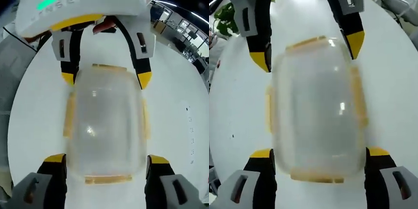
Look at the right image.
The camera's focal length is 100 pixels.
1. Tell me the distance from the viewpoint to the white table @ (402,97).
Estimated at 13cm.
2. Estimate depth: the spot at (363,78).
Estimated at 16cm.
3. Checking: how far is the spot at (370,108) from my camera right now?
Approximately 15cm.
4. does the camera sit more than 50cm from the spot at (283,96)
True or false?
False.
